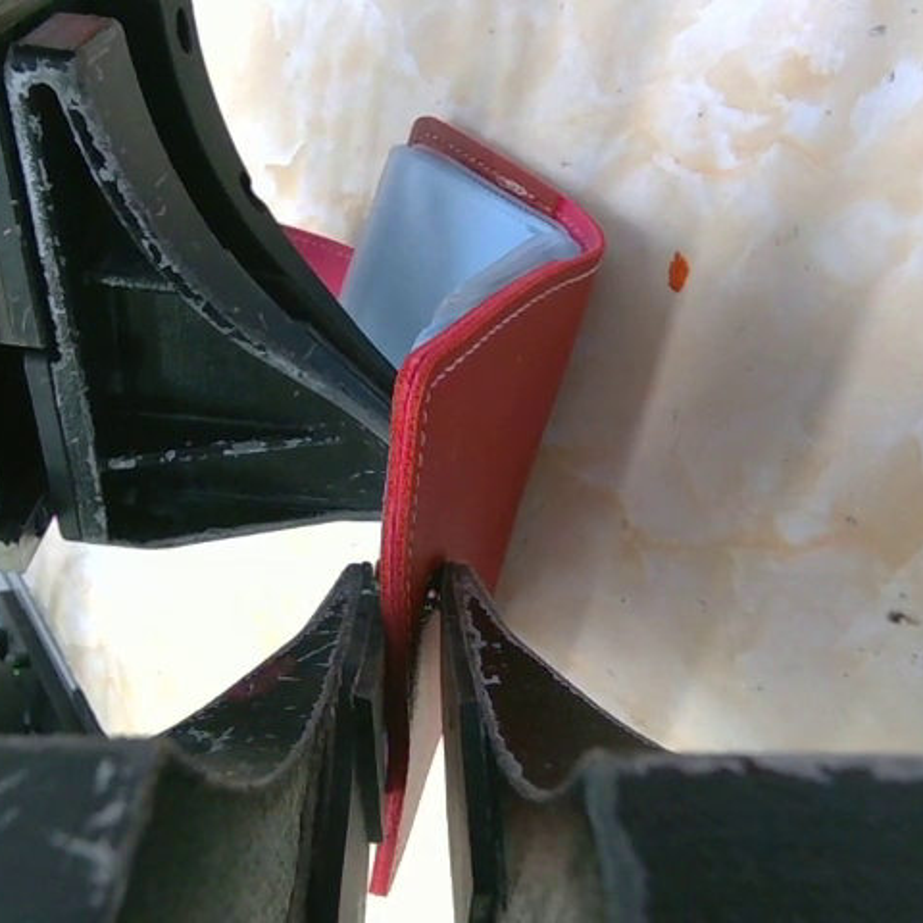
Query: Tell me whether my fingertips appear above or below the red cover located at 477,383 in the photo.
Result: below
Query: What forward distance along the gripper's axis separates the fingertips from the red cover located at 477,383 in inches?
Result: 0.7
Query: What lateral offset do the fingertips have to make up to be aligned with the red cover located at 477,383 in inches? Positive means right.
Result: 0.4
